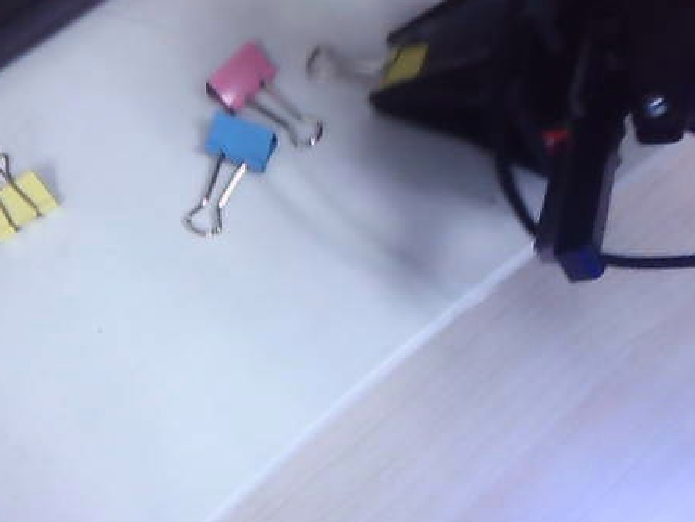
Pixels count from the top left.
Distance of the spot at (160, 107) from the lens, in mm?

291 mm.

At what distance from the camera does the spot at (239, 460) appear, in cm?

24.3 cm.

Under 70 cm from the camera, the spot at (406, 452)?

Yes.

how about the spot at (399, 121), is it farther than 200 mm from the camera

Yes.

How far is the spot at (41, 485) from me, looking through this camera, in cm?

23.7 cm.

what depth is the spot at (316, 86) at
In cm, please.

29.7 cm.

